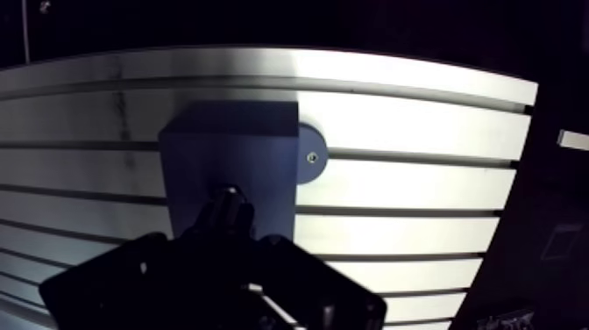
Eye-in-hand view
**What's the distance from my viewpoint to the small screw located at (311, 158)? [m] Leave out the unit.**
0.240

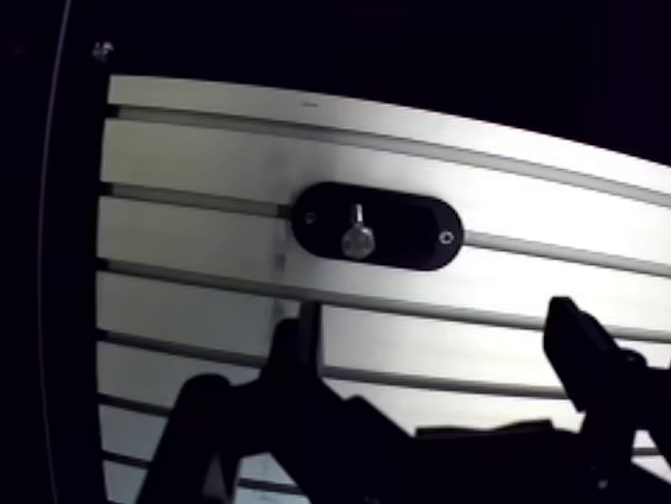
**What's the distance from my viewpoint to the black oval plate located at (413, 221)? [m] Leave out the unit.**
0.315

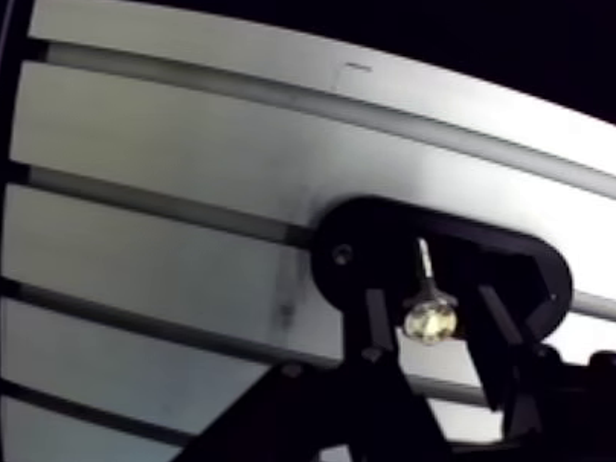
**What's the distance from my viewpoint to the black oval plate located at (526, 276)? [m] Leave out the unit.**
0.209

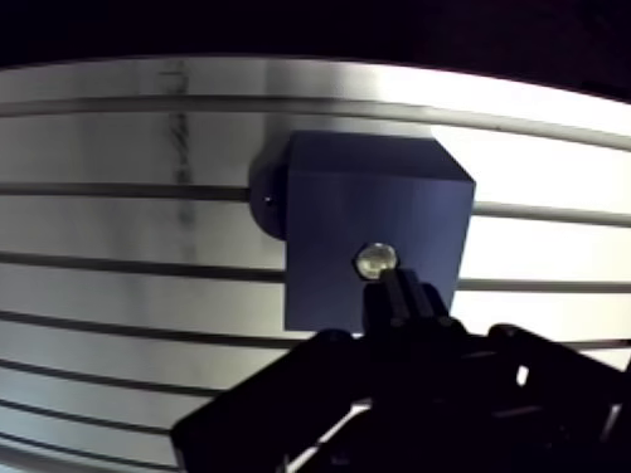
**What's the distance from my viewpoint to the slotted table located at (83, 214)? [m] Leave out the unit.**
0.264

